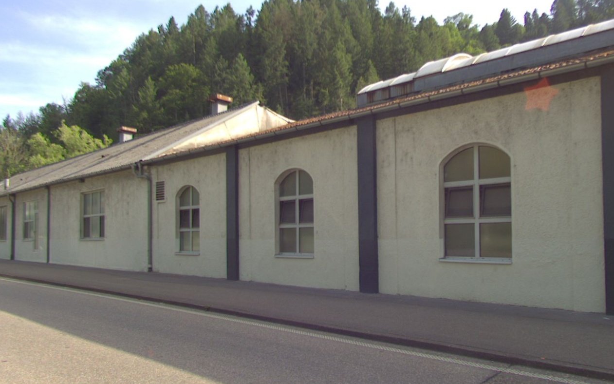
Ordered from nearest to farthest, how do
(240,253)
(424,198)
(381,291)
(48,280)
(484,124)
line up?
(484,124) < (424,198) < (381,291) < (240,253) < (48,280)

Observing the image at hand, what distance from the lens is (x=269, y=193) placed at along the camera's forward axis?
13052 mm

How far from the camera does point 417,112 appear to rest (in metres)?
9.90

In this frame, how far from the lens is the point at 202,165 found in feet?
50.3

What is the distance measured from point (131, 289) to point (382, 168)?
6.57 meters

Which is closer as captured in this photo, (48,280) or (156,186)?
(48,280)

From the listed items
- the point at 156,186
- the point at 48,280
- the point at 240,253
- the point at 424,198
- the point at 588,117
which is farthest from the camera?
the point at 156,186

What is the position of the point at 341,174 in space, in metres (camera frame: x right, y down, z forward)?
(0.80, -0.39, 11.29)

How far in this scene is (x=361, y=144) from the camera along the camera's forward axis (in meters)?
10.9

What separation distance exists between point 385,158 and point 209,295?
187 inches

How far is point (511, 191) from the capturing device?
8.63 m

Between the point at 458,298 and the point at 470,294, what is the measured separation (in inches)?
9.7

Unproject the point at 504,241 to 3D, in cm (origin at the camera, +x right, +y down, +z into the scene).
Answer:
(388, 94, 929)

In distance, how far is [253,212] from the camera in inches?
531

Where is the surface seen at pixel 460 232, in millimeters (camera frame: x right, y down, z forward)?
(3017, 777, 9356)

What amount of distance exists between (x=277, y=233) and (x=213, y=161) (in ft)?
11.3

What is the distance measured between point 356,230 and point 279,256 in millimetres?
2669

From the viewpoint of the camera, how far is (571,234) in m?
7.71

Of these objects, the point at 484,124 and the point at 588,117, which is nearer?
the point at 588,117

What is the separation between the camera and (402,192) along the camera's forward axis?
10079 mm

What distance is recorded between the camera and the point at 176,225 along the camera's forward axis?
1649 cm

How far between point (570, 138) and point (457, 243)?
110 inches

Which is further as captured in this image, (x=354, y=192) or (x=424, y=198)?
(x=354, y=192)
